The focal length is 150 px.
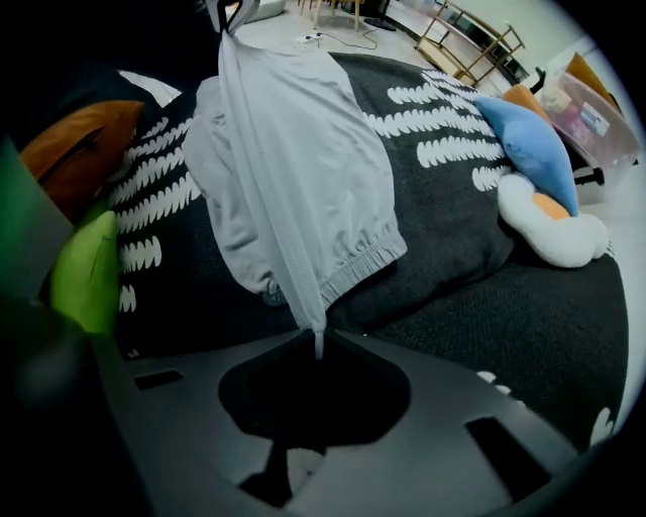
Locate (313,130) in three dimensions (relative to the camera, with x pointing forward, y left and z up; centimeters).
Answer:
(14.2, 1.1, 14.1)

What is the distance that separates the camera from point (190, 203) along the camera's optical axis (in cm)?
14.9

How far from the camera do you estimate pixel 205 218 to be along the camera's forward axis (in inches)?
5.93

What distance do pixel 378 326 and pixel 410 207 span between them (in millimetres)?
163

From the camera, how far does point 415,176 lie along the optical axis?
18.7 centimetres

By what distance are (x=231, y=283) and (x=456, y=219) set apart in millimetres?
328

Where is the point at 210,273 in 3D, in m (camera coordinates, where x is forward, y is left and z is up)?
(0.155, 0.134, -0.020)

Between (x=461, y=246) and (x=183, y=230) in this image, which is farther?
(x=461, y=246)

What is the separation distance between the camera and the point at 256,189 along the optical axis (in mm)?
123

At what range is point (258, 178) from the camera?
0.12 metres

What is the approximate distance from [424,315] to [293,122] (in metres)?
0.28

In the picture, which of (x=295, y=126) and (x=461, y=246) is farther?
(x=461, y=246)

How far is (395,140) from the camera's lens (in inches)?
7.30

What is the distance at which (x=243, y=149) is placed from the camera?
0.400 ft

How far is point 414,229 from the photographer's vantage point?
0.19m

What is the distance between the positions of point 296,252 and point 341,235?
0.161 ft

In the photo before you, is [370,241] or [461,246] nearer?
[370,241]
